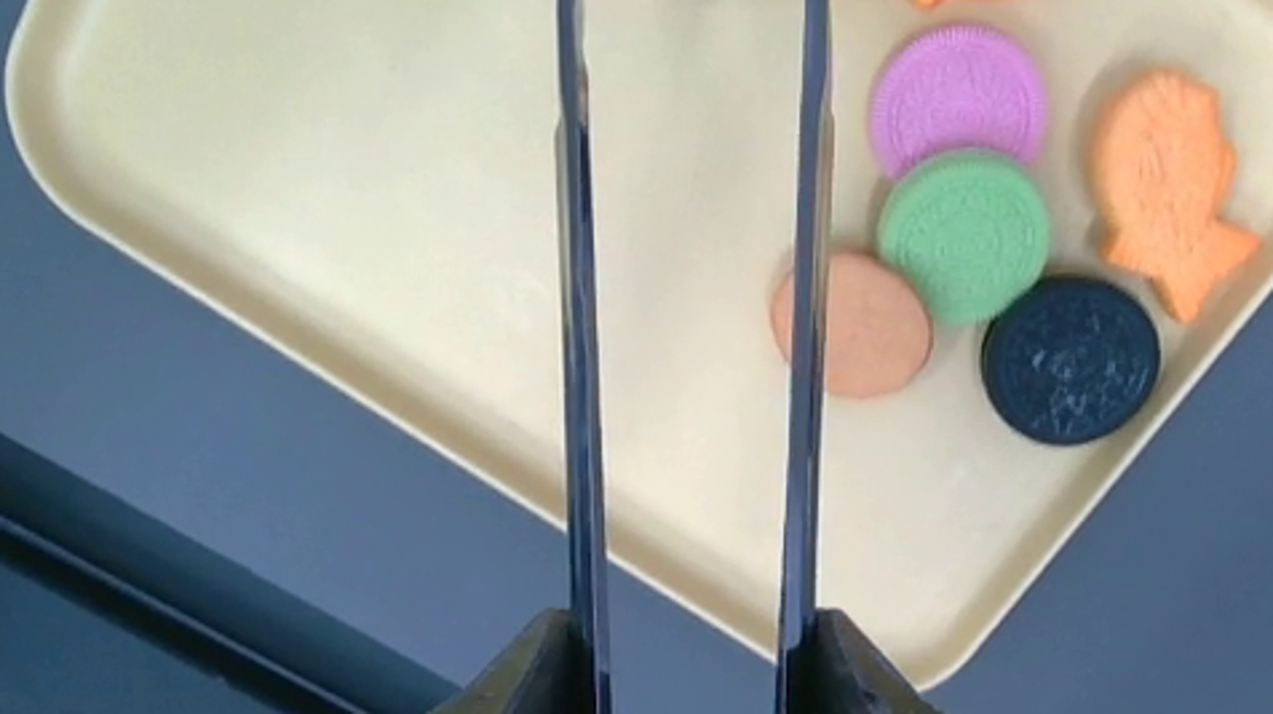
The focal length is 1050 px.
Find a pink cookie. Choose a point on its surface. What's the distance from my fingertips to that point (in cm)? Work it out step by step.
Where the fingertips would meet: at (695, 630), depth ≈ 14.9 cm
Pink cookie: at (964, 89), depth ≈ 26.4 cm
Forward = object depth − fingertip depth = 26.4 − 14.9 = 11.5 cm
Right of the fingertips ≈ 6.5 cm
Down from the fingertips ≈ -12.1 cm
Total distance = √(forward² + right² + down²) = √(11.5² + 6.5² + (-12.1)²) = 17.9 cm
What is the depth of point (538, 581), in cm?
32.1
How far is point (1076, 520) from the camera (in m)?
0.293
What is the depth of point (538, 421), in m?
0.304
